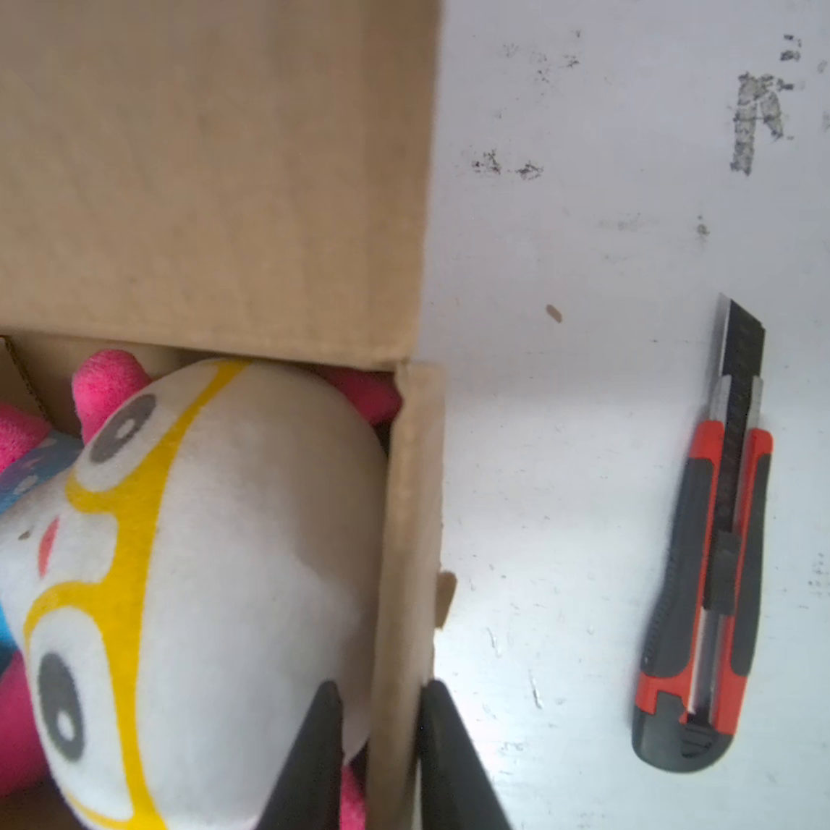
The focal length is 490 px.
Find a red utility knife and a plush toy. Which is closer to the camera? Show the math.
Red utility knife: pixel (697, 653), depth ≈ 20.6 cm
Plush toy: pixel (158, 598), depth ≈ 9.0 cm
Comparison: 9.0 < 20.6
Closer: plush toy
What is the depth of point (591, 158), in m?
0.234
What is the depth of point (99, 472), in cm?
10.5
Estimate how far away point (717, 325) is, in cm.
22.6
